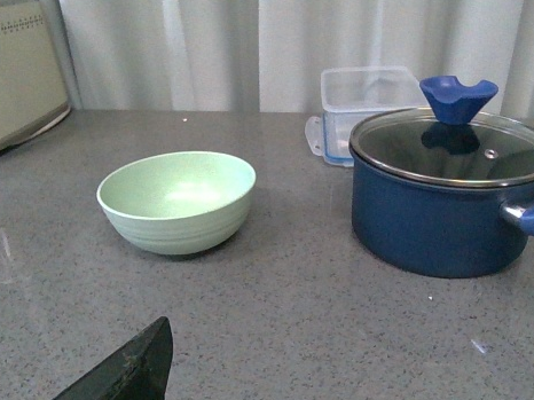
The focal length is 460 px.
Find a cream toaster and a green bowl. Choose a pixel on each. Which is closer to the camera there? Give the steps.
Cream toaster: at (6, 87), depth ~ 58.4 cm
Green bowl: at (179, 202), depth ~ 44.8 cm
Depths: 44.8 < 58.4
Answer: green bowl
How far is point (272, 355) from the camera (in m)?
0.29
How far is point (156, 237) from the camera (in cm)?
35.3
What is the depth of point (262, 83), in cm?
72.8
